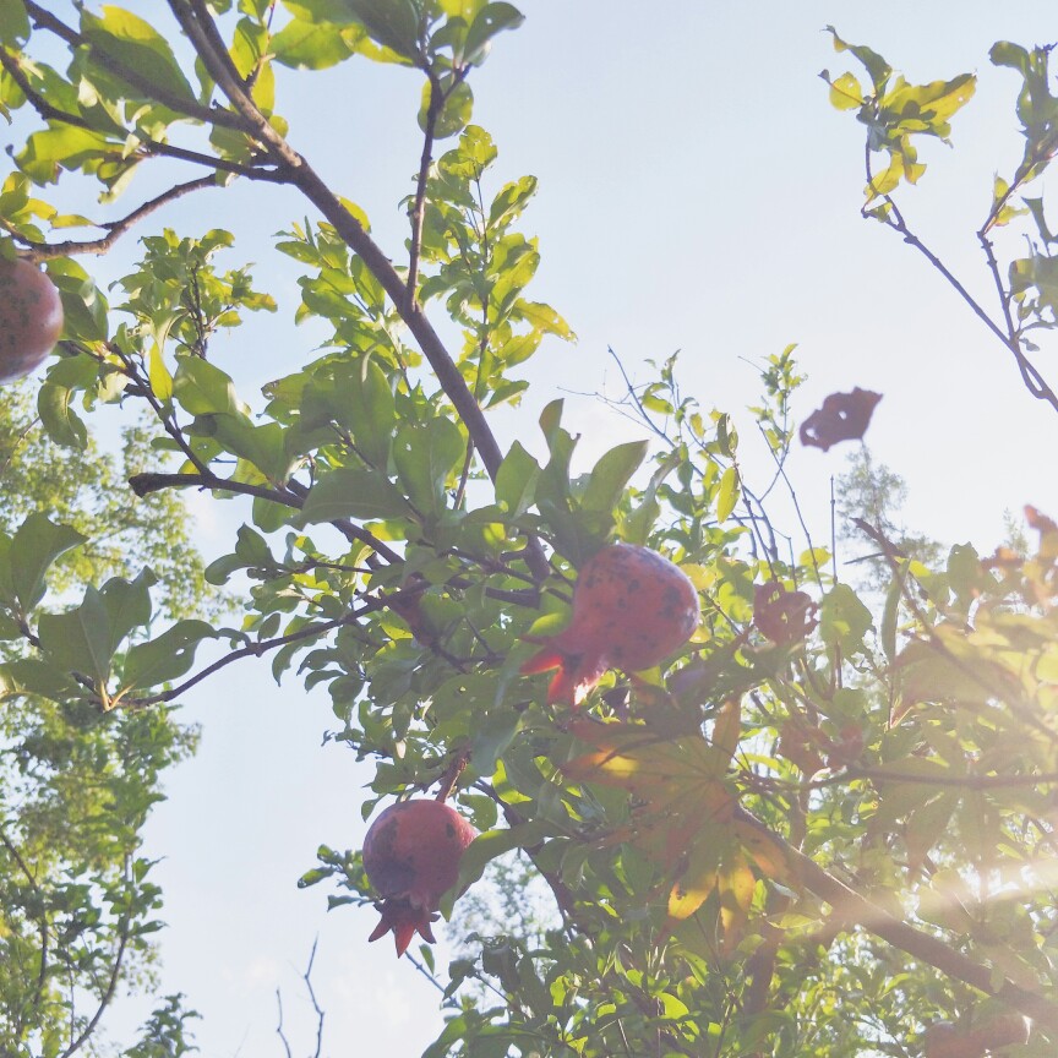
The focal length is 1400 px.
how wide the brown branch seen at (261,492) is, in millimetres? Answer: 8 millimetres
Does the red pomegranate seen at (617,620) fit in 30 millimetres of space side to side? Answer: nope
the green leaf seen at (353,497) broader than 70 millimetres Answer: nope
So how long's the red-tinged leaf seen at (839,419), in millimetres? Answer: 52 millimetres
Give me the direct distance from the red-tinged leaf seen at (839,419) to the thin twig seen at (252,653). (in millimetres) Answer: 412 millimetres
longest dimension the thin twig seen at (252,653)
(in millimetres) Answer: 190 millimetres
